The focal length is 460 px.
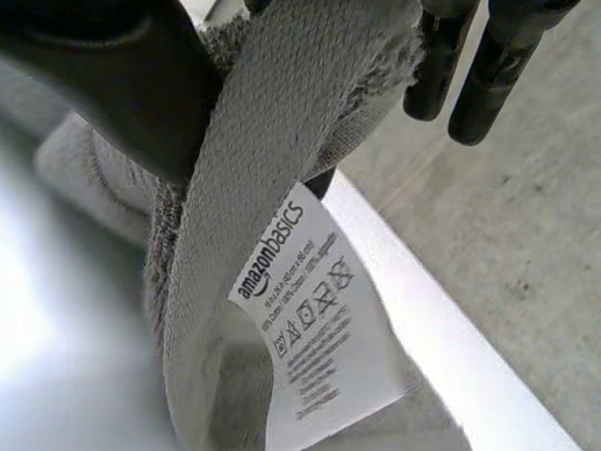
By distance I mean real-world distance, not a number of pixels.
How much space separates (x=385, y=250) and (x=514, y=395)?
215 mm

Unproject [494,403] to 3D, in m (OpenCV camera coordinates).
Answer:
(0.199, 0.183, 0.465)

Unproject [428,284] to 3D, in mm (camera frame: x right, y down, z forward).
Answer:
(160, 74, 576)

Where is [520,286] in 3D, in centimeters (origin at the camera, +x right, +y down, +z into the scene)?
(26.3, 7.3, 55.0)

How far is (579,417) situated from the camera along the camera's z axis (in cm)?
49.9

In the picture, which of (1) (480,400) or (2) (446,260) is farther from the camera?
(2) (446,260)

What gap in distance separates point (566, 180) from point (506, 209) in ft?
0.236

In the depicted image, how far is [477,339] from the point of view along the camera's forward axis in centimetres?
54.4

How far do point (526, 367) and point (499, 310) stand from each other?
2.79 inches

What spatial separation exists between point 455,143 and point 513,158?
0.078 m

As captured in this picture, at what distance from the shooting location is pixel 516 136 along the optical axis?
1.877ft

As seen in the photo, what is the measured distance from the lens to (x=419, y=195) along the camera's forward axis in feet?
2.097

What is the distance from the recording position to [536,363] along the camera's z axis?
1.737ft

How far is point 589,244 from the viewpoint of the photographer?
51.3 cm

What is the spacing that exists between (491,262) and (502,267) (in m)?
0.015

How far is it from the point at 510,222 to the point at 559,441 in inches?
9.74

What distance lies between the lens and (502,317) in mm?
557

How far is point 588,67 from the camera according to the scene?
1.752 ft

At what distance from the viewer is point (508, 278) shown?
55.9 centimetres
